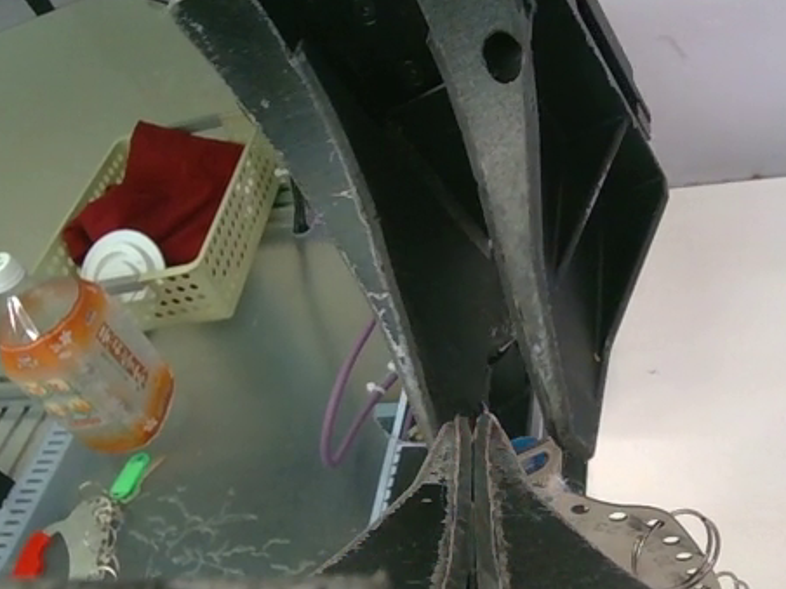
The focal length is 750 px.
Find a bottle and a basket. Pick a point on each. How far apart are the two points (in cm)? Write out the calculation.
Bottle: pixel (77, 362), depth ≈ 60.2 cm
Basket: pixel (164, 216), depth ≈ 84.3 cm
Difference in the image plane ≈ 16.5 cm
Depth difference = 84.3 - 60.2 = 24.1 cm
Total distance = √(difference in the image plane² + depth difference²) = √(16.5² + 24.1²) = 29.2 cm
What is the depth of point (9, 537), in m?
0.657
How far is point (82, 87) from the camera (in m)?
1.024
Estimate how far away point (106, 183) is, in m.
0.882
